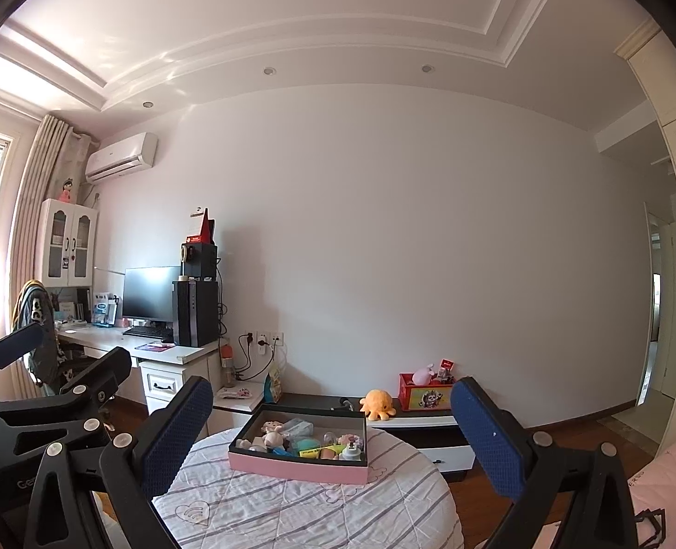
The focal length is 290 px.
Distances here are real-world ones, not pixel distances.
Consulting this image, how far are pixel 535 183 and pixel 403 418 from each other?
1.859 metres

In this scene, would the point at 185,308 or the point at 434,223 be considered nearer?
the point at 185,308

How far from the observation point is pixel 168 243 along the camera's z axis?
1787 millimetres

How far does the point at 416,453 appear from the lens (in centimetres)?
54.1

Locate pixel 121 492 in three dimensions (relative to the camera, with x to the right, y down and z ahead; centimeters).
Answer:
(-5.3, 5.2, 3.8)

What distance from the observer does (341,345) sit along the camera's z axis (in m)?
1.672

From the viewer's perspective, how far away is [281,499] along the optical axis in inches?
14.87

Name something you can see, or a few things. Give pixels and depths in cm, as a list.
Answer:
- orange plush (378,404): 134.6 cm
- red box (422,395): 142.0 cm

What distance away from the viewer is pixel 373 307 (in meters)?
1.679

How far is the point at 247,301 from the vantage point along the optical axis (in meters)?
1.720

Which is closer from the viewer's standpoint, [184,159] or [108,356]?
[108,356]

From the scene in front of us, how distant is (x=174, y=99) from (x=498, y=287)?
2.787m

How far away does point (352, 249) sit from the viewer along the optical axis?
1.712m

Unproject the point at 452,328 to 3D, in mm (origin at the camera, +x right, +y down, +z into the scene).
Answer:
(708, 324, 1643)

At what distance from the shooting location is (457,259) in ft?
5.490

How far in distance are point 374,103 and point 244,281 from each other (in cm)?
153.4

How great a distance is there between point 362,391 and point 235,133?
6.503 feet
